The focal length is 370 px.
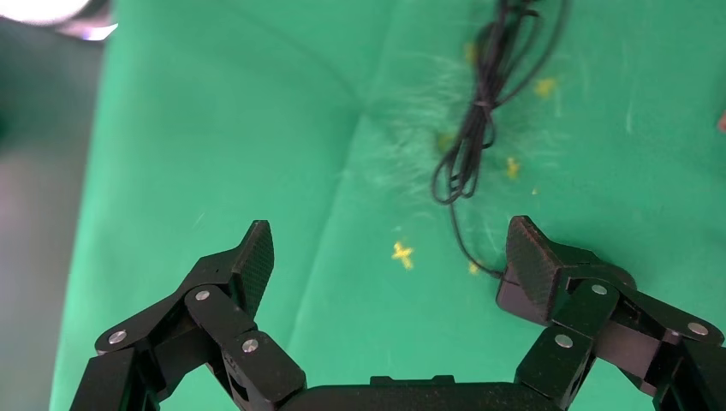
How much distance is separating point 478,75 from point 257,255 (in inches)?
7.38

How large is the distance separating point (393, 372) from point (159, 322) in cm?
23.6

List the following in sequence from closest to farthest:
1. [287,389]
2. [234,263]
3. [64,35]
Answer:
[287,389] → [234,263] → [64,35]

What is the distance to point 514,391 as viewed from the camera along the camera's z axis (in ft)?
0.22

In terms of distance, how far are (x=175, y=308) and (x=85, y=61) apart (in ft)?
0.86

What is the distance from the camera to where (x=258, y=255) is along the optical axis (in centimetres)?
12.9

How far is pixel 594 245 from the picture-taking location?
260 mm

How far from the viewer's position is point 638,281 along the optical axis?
0.853 ft

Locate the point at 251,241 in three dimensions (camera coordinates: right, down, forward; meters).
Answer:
(-0.039, 0.011, 0.126)

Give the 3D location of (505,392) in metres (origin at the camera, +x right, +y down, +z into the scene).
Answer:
(0.025, 0.033, 0.067)

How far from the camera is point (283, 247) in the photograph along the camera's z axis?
284 millimetres

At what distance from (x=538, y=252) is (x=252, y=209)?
0.21 metres

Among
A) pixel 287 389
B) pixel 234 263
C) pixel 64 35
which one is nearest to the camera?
pixel 287 389

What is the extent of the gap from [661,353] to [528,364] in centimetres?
4.2

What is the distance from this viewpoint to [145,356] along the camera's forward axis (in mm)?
85

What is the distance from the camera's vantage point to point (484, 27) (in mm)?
232

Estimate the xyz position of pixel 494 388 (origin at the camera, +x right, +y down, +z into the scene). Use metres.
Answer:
(0.024, 0.033, 0.068)

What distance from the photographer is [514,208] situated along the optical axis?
261 mm

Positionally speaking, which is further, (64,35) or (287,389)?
(64,35)

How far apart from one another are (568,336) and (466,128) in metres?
0.18

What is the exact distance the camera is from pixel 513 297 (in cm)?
26.2
